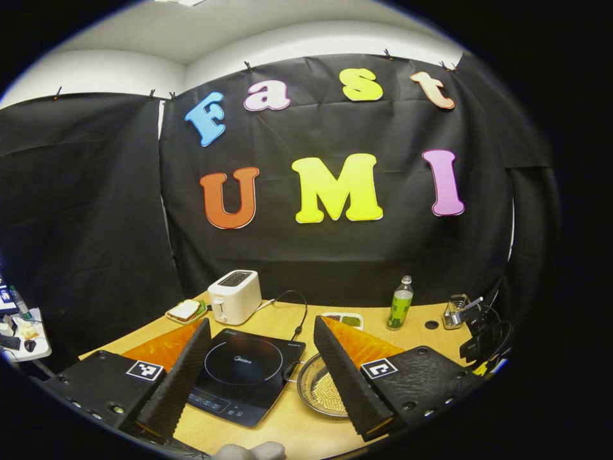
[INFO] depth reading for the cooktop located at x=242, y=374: 0.346 meters.
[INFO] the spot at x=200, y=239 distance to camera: 0.902 meters.
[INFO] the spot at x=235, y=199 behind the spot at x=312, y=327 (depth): 0.237 meters.
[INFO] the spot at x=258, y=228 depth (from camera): 0.852 meters.
